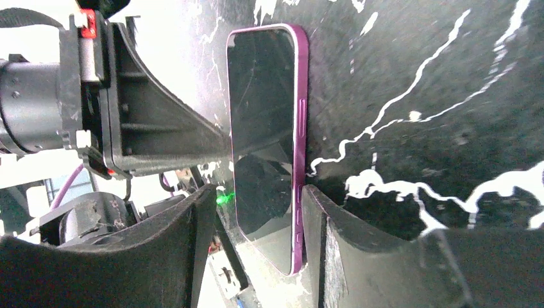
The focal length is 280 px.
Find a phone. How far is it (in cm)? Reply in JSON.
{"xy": [267, 49], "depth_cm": 14.2}
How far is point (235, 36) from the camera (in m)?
0.17
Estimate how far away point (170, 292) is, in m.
0.08
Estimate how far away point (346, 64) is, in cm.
11.2
